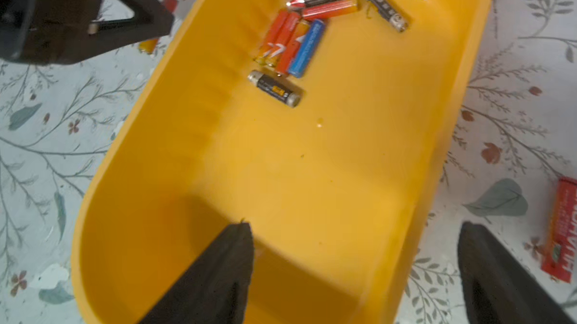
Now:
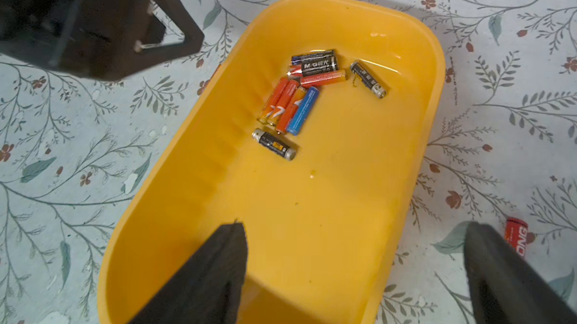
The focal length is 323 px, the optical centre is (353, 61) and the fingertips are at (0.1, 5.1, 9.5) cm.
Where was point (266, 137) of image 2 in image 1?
[265, 80]
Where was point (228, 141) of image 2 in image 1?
[220, 85]
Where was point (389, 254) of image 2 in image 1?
[414, 220]
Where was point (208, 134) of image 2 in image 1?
[194, 80]
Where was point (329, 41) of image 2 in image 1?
out of view
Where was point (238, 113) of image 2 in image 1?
[230, 53]
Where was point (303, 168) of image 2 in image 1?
[309, 116]
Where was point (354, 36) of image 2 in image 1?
out of view
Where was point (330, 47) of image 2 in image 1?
out of view
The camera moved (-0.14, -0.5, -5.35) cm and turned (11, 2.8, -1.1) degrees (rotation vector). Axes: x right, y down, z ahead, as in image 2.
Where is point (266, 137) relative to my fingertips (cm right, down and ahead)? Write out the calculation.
Same point in image 1: (265, 80)
Lens distortion: small
Without the rotation = (265, 80) rotated by (-11, -2.8, 1.1) degrees = (244, 143)
Parallax in x = 244 - 266 = -22 px
Pixels from centre = 244 - 353 = -109 px
Depth = (focal length × move right - pixels from centre × move ahead) / parallax = (323 × (-0.14) - (-109) × (-5.35)) / (-22) = (-45.22 - 583.15) / (-22) = -628.37 / (-22) = 28.6 cm
Right of the camera ≈ -7.7 cm
Down from the camera ≈ 6.3 cm
Offset = (right, down, depth) - fingertips = (-7.7, 6.3, 28.6) - (0.1, 5.1, 9.5) = (-7.8, 1.2, 19.1) cm
Would closing now pinch that exact spot? no
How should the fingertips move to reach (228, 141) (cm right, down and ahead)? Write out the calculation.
Same point in image 1: (220, 85)
Lens distortion: small
Without the rotation = (220, 85) rotated by (-11, -2.8, 1.1) degrees = (195, 147)
Parallax in x = 195 - 228 = -33 px
Pixels from centre = 195 - 353 = -158 px
Depth = (focal length × move right - pixels from centre × move ahead) / parallax = (323 × (-0.14) - (-158) × (-5.35)) / (-33) = (-45.22 - 845.3) / (-33) = -890.52 / (-33) = 27.0 cm
Right of the camera ≈ -10.5 cm
Down from the camera ≈ 6.2 cm
Offset = (right, down, depth) - fingertips = (-10.5, 6.2, 27.0) - (0.1, 5.1, 9.5) = (-10.6, 1.1, 17.5) cm
Would closing now pinch that exact spot? no
